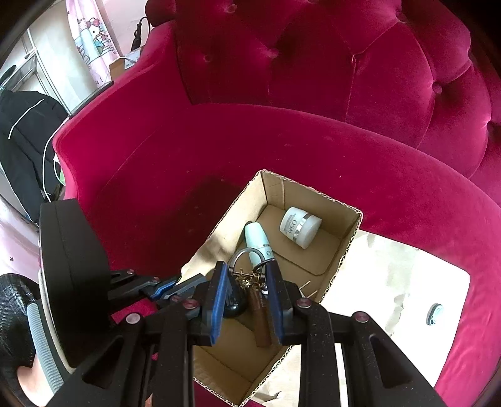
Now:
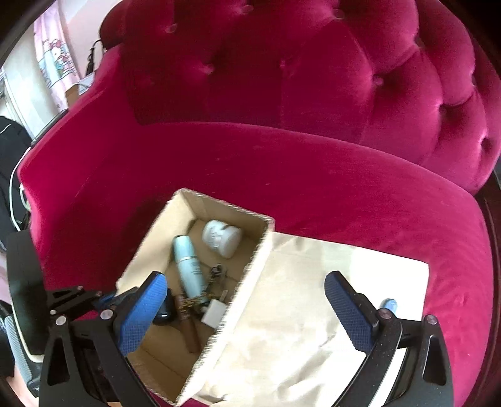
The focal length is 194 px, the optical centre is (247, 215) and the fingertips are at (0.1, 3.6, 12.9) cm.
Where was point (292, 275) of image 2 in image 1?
[363, 270]
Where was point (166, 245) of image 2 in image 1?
[237, 230]
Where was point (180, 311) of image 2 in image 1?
[254, 301]
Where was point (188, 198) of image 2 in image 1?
[266, 180]
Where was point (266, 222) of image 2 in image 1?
[359, 215]
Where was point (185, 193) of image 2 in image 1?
[265, 175]
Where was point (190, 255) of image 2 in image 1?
[265, 243]
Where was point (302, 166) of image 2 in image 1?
[370, 163]
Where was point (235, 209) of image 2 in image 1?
[327, 198]
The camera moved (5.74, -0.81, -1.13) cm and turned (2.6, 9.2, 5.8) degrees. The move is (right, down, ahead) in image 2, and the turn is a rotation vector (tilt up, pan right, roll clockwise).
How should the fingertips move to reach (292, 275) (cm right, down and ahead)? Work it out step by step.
In image 1: (363, 270)
Lens distortion: too large to triangulate
Estimated depth ≈ 21.8 cm
Right of the camera ≈ 5.3 cm
Down from the camera ≈ 7.1 cm
From the fingertips = (right, down, depth) - fingertips = (5.3, 7.1, 21.8) - (0.1, 3.6, 12.9) = (5.2, 3.5, 8.9) cm
Would closing now pinch that exact spot? no
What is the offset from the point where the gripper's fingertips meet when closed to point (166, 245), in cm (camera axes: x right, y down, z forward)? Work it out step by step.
In image 1: (237, 230)
Lens distortion: too large to triangulate
Estimated depth ≈ 22.5 cm
Right of the camera ≈ -10.1 cm
Down from the camera ≈ 3.8 cm
From the fingertips = (right, down, depth) - fingertips = (-10.1, 3.8, 22.5) - (0.1, 3.6, 12.9) = (-10.2, 0.2, 9.6) cm
Would closing now pinch that exact spot? no
